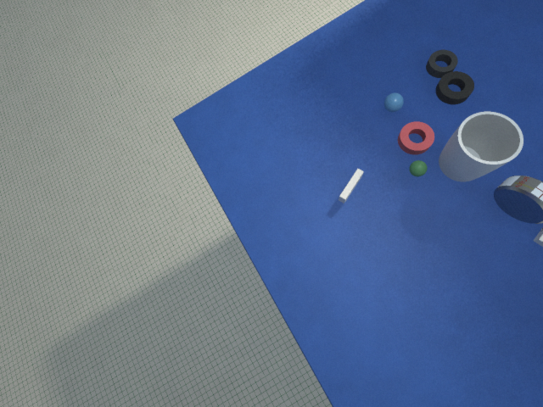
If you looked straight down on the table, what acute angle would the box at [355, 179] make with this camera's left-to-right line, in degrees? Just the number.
55
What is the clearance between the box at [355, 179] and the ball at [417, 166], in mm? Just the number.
88
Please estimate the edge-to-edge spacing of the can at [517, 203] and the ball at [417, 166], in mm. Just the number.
114
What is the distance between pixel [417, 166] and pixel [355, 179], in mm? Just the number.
115
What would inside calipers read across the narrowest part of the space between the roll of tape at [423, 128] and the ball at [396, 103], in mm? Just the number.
37
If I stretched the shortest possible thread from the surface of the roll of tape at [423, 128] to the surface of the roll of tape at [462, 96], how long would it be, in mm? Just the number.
75
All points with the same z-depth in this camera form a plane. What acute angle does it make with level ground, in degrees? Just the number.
18
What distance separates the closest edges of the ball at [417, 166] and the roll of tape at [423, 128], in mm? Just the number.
21
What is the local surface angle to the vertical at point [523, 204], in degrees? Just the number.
0
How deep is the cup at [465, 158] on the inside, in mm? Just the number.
100
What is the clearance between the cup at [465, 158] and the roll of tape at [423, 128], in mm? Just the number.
22
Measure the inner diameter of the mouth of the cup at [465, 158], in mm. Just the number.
85
